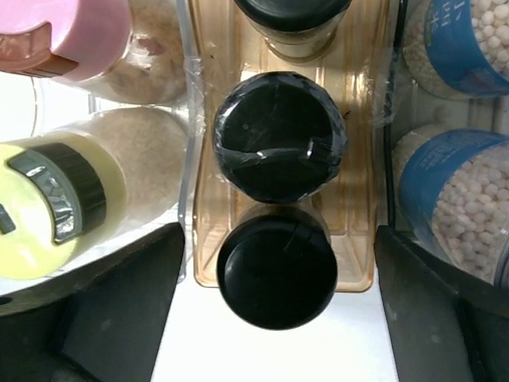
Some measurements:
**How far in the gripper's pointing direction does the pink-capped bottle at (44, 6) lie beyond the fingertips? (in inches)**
approx. 1.1 in

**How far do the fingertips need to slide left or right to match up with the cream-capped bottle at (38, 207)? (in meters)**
left by 0.074 m

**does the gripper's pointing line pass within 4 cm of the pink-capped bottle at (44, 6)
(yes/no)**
no

